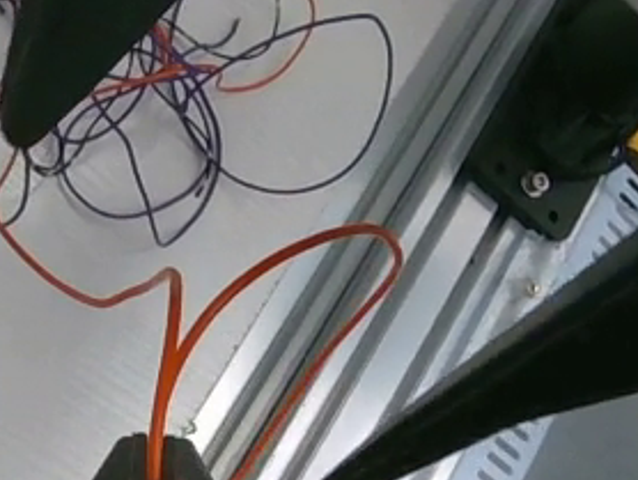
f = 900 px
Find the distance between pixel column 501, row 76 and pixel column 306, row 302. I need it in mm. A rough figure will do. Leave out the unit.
170
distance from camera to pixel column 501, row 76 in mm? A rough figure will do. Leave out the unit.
511
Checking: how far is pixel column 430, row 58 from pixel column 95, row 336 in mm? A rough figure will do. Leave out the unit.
232
